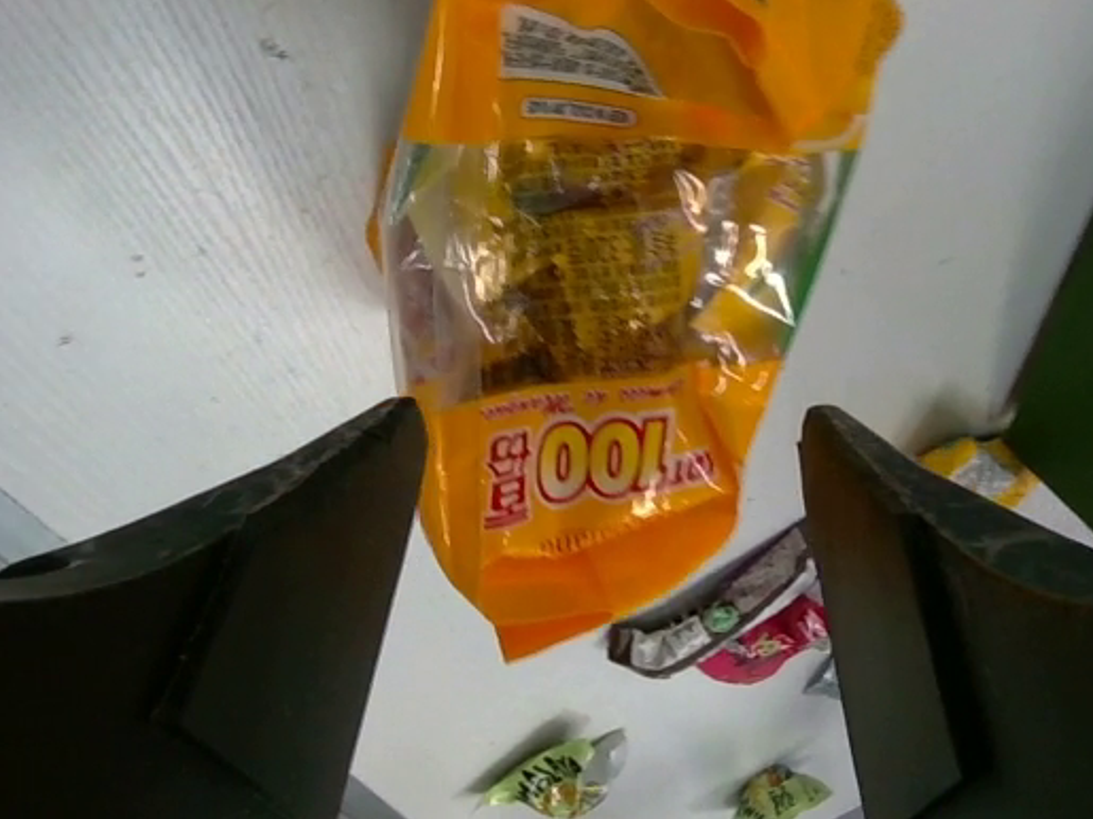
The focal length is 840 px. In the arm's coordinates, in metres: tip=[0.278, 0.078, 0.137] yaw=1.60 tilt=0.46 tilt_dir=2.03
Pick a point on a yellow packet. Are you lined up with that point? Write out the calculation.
Yellow packet: pixel (614, 132)
Spot straight below the gripper: (559, 334)
Gap right in the picture ≈ 0.020 m
Gap up in the picture ≈ 0.032 m
Picture right, in the arm's axes = (cos(yaw), sin(yaw)) = (cos(1.60), sin(1.60)) = (-0.029, 1.000)
Picture up, in the arm's axes = (-sin(yaw), cos(yaw)) = (-1.000, -0.029)
Move = gap right × picture right + gap up × picture up = 0.020 × (-0.029, 1.000) + 0.032 × (-1.000, -0.029) = (-0.033, 0.019) m
Target = tip + move = (0.278, 0.078) + (-0.033, 0.019) = (0.245, 0.097) m
Distance to move = √((-0.033)² + 0.019²) = 0.038 m
Lined up (within 0.02 m)? 0.038 ≥ 0.02, so no
